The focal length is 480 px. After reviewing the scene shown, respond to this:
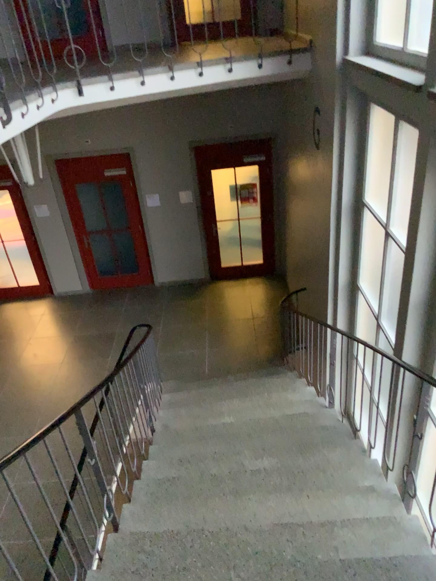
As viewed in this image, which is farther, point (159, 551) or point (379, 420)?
point (379, 420)

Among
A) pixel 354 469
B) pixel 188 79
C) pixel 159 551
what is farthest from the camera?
pixel 188 79

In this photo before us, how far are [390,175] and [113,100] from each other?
2.58 metres

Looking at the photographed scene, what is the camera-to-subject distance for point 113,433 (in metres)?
2.97

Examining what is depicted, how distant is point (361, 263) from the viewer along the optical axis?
4391 millimetres

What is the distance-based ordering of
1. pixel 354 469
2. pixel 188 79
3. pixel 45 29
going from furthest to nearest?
pixel 188 79
pixel 45 29
pixel 354 469

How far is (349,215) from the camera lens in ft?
14.4

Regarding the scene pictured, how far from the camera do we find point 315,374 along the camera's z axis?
4812 mm

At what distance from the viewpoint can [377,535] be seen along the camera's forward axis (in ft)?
7.80

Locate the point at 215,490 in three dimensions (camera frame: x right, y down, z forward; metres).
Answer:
(-0.01, 1.28, 2.99)

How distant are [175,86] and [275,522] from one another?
3795mm

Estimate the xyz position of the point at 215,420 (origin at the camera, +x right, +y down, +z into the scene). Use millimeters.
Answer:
(-11, 1217, 4312)

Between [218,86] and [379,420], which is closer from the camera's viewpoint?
[379,420]

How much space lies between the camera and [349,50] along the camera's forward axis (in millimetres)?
3660

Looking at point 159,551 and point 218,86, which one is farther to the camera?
point 218,86

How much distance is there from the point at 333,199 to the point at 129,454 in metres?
2.87

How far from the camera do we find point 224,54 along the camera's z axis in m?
4.54

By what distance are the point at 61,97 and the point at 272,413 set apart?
3.32m

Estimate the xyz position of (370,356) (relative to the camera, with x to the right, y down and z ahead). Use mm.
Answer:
(1065, 502, 3344)

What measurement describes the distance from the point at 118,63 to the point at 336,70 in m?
1.95

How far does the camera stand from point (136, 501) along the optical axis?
2.95 meters

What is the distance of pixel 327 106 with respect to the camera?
4176 millimetres

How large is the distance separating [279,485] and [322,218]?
271 cm
